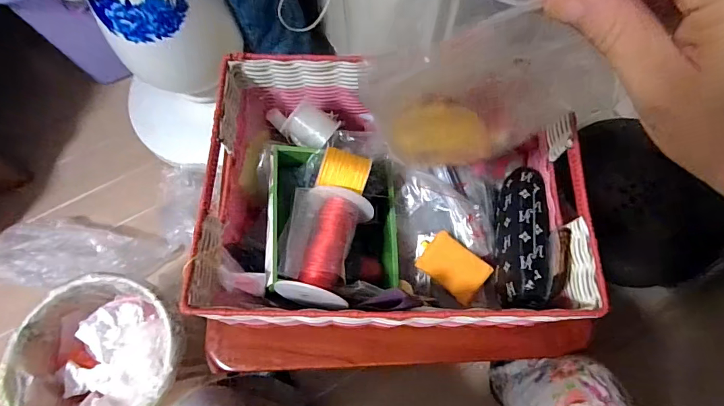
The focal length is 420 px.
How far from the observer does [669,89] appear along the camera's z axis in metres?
0.14

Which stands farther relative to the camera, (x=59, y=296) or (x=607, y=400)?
(x=59, y=296)

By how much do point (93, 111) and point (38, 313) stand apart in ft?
2.04

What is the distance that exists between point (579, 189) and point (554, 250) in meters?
0.07

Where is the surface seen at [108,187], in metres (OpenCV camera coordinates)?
(-0.626, -0.038, 1.060)

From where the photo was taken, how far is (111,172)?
3.529 ft

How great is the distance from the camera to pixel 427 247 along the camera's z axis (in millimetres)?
444

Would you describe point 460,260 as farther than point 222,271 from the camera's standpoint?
Yes

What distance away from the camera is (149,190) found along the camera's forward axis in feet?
3.53

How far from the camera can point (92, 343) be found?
69.8cm

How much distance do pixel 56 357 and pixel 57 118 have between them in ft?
2.63

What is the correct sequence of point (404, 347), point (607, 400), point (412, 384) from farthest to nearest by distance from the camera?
1. point (412, 384)
2. point (404, 347)
3. point (607, 400)

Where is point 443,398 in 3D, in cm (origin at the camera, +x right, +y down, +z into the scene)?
(17.0, 40.8, 86.1)

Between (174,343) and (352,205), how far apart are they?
0.46 m

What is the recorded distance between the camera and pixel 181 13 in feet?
2.35

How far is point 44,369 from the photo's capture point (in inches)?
27.69

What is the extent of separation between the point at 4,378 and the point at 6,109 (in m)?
0.77

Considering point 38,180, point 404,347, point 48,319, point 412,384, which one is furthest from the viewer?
point 38,180

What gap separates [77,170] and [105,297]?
0.45 metres

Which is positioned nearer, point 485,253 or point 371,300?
point 371,300

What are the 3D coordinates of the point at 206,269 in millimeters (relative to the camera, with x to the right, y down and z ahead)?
(-135, 58, 370)

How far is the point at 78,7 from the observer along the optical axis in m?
0.95

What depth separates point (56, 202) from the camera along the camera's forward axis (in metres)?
1.03
